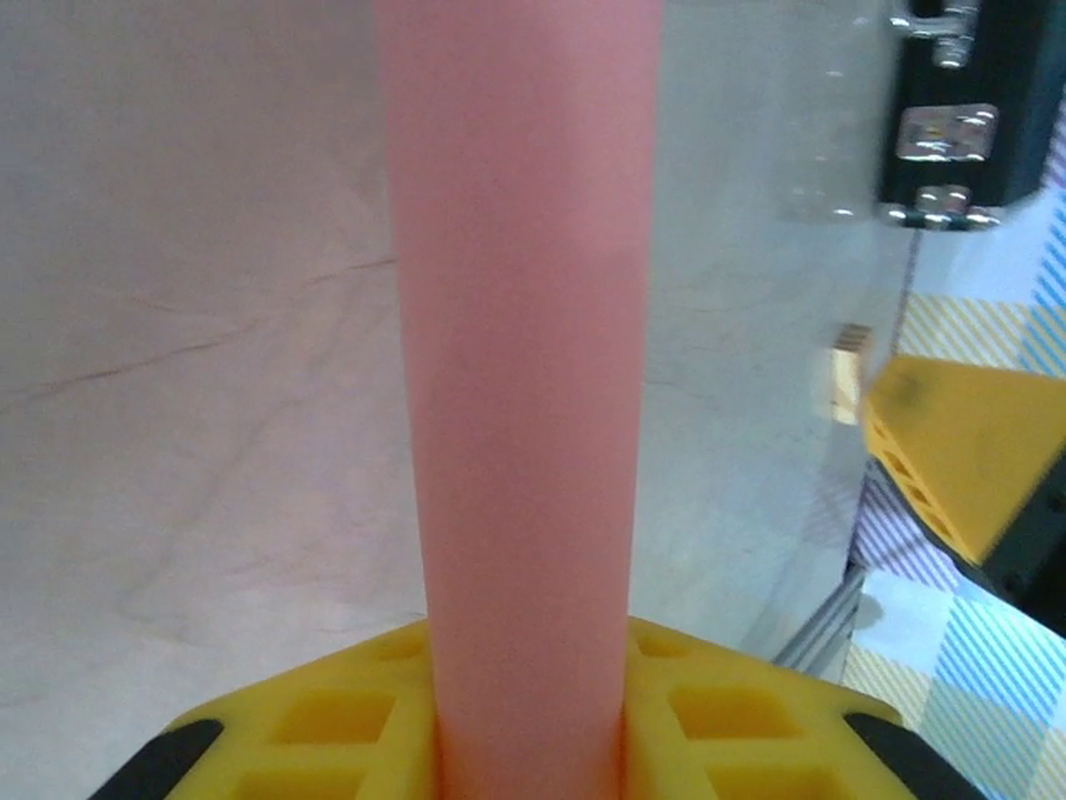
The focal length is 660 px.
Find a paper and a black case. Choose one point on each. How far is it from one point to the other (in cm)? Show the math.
Paper: pixel (517, 334), depth ≈ 5.1 cm
Black case: pixel (975, 100), depth ≈ 34.0 cm
Offset in the image plane ≈ 28.3 cm
Depth offset = 34.0 - 5.1 = 28.9 cm
Straight-line distance = √(offset in the image plane² + depth offset²) = √(28.3² + 28.9²) = 40.4 cm
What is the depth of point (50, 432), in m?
0.105
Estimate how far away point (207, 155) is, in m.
0.113
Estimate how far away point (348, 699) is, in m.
0.070
